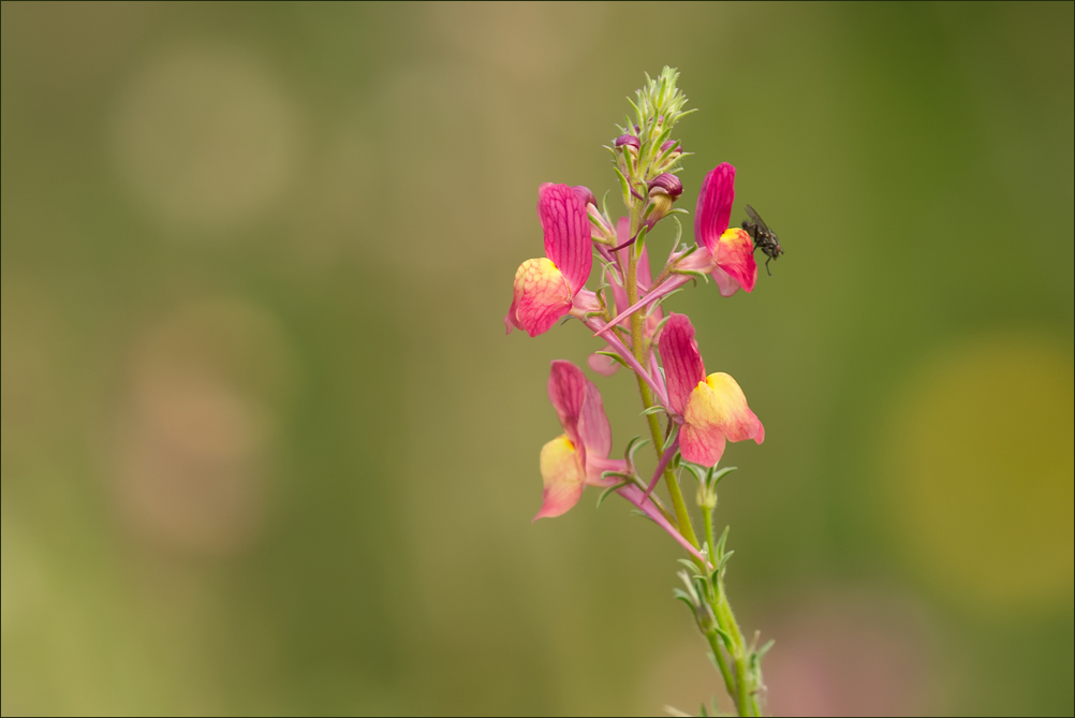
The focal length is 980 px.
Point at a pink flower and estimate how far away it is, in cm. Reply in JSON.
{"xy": [585, 452], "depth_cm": 7.4}
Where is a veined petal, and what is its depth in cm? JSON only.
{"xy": [567, 232], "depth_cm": 6.8}
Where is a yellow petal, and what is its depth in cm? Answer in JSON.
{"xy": [560, 478], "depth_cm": 7.3}
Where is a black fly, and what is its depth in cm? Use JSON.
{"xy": [762, 236], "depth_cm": 8.1}
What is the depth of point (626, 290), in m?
0.070
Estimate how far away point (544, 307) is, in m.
0.066
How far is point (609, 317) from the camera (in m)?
0.070
